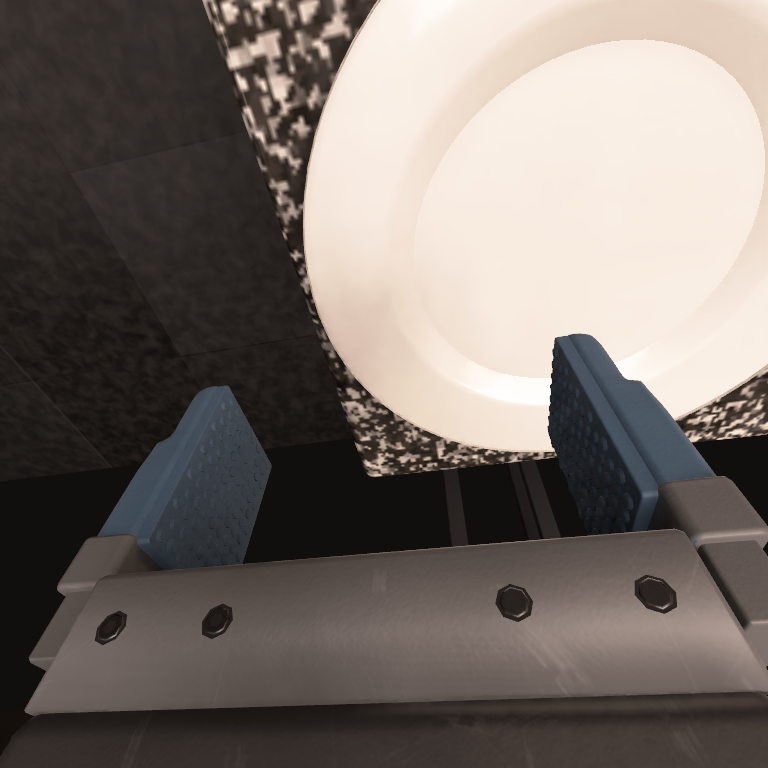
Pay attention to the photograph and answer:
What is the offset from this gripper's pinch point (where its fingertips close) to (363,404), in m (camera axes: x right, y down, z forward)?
(-0.017, 0.006, 0.145)

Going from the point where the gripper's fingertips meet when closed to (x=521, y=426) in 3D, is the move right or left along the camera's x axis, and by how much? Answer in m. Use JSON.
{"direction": "right", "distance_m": 0.083}

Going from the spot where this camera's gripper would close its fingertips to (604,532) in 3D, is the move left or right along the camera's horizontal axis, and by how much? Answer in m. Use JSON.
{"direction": "right", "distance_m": 0.046}

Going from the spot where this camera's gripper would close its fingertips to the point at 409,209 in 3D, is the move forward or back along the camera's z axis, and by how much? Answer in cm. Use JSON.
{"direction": "forward", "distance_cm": 5.8}

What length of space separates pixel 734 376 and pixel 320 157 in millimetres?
247

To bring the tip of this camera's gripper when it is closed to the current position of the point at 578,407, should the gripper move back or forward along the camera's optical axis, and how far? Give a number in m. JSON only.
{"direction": "back", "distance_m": 0.033}

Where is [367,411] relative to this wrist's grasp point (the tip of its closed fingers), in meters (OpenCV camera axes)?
(-0.014, 0.010, 0.148)

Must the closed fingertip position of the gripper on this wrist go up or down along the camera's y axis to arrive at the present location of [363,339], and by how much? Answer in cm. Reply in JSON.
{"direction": "up", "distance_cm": 3.2}

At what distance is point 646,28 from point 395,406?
19.5 centimetres

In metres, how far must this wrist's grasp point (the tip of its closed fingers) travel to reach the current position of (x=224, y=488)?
0.05

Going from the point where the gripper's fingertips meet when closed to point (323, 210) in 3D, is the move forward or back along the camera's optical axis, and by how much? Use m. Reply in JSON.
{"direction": "forward", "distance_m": 0.051}

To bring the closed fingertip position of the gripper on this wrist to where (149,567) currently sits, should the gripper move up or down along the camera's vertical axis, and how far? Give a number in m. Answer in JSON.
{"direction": "down", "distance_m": 0.031}

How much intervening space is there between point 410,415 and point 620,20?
19.6 centimetres

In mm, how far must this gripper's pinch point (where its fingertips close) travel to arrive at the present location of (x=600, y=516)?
63

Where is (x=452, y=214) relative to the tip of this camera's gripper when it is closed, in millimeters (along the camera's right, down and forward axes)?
(29, -87, 63)

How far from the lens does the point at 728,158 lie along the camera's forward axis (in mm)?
177

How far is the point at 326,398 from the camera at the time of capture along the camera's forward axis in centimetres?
156.9

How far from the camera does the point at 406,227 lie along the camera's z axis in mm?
194

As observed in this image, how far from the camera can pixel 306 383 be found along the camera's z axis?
152.6 cm

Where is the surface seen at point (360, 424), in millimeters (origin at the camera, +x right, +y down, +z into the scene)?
(-16, 28, 287)
